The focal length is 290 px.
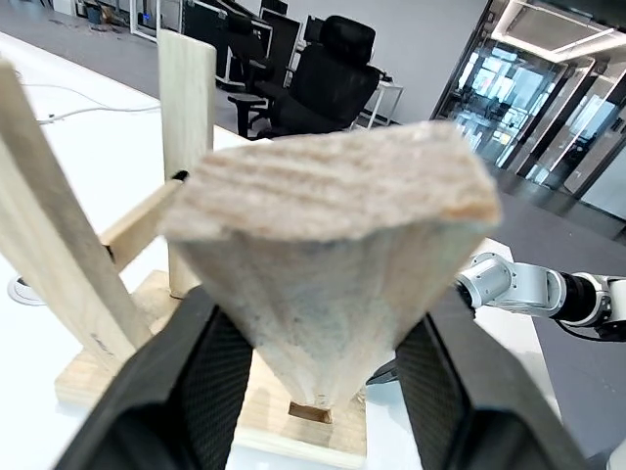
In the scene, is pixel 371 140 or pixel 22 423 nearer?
pixel 371 140

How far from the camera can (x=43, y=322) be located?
25.9cm

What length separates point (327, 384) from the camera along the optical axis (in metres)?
0.099

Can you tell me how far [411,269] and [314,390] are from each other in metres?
0.073

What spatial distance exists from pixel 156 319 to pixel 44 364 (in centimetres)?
8.7

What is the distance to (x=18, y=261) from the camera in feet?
0.277

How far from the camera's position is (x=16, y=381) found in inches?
8.61

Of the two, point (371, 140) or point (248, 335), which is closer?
point (371, 140)

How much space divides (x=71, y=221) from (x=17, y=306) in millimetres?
282

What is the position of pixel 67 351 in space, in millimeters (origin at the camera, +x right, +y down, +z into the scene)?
(-210, 79, 247)

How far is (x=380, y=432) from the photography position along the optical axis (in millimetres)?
270

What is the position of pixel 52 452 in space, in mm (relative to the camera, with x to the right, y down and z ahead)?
(-178, 132, 194)

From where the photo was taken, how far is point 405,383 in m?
0.077

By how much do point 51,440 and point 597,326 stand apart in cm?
53.9

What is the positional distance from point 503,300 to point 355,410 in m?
0.209

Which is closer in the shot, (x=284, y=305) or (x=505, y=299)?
(x=284, y=305)

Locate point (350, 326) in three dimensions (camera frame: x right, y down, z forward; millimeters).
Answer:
(7, 16, 65)

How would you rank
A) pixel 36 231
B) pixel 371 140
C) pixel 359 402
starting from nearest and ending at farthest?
pixel 371 140 → pixel 36 231 → pixel 359 402

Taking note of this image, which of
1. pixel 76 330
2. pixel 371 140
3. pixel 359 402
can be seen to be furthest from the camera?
pixel 359 402

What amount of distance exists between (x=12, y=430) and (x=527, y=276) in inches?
18.64

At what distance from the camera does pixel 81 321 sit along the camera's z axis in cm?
11.1

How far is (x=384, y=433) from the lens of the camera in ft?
0.886

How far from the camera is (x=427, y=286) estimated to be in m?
0.057
